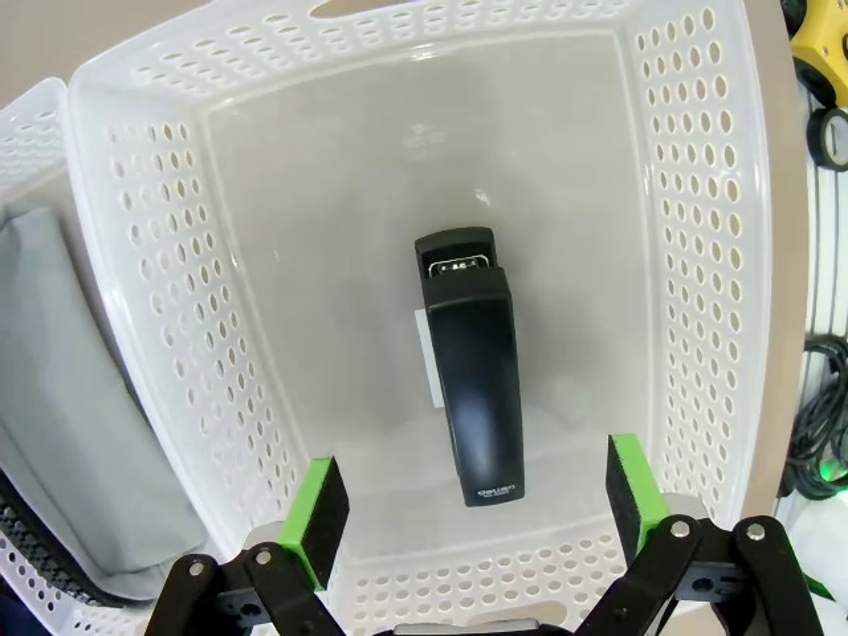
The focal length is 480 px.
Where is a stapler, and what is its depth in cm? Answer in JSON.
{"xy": [475, 391], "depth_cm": 16.6}
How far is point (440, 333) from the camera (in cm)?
15.1
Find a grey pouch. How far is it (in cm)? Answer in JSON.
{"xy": [65, 398], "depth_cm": 18.1}
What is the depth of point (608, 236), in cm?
19.8
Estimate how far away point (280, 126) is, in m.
0.180
